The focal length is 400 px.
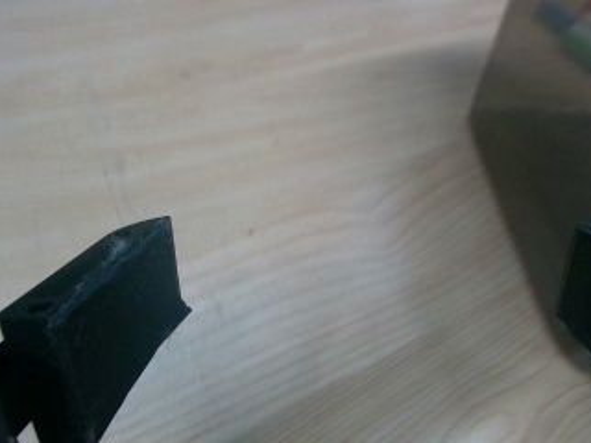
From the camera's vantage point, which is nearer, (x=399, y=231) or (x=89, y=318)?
(x=89, y=318)

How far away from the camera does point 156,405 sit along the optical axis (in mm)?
161

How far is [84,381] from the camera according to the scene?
2.63 inches

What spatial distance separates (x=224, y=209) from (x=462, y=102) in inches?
7.60

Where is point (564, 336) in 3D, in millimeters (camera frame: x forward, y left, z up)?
(183, -131, -56)

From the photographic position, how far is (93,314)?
0.07 meters

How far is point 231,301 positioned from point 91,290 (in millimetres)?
124

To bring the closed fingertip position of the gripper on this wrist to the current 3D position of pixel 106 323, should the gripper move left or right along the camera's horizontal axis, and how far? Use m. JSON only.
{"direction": "left", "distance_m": 0.052}

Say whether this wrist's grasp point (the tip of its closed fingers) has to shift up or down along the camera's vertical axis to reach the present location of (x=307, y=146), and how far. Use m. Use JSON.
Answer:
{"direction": "up", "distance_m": 0.054}

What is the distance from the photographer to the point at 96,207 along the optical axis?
0.22 meters

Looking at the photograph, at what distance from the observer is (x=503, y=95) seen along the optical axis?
0.24 m

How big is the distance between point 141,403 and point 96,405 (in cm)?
10.3

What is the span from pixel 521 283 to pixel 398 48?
0.22 meters

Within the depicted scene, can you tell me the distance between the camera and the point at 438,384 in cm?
16.9

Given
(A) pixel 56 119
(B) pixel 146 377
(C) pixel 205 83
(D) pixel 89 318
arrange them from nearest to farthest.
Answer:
(D) pixel 89 318
(B) pixel 146 377
(A) pixel 56 119
(C) pixel 205 83

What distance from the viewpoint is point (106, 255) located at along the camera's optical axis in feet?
0.25

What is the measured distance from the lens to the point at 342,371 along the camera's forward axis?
0.17m

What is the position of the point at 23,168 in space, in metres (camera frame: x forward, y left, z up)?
(0.232, 0.148, 0.029)

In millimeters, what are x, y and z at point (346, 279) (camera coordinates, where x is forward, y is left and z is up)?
(198, -26, -29)

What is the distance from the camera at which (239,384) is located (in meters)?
0.17

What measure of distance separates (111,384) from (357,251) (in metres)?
0.15

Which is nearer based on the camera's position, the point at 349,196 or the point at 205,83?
the point at 349,196

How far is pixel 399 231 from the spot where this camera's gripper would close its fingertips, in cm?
11.1

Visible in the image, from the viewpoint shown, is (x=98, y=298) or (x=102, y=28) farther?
(x=102, y=28)

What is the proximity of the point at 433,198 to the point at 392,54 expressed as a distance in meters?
0.15

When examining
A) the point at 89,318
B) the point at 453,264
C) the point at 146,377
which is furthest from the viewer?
the point at 453,264

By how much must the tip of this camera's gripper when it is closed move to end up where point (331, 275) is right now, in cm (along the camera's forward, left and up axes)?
(8.7, 0.1, -1.9)
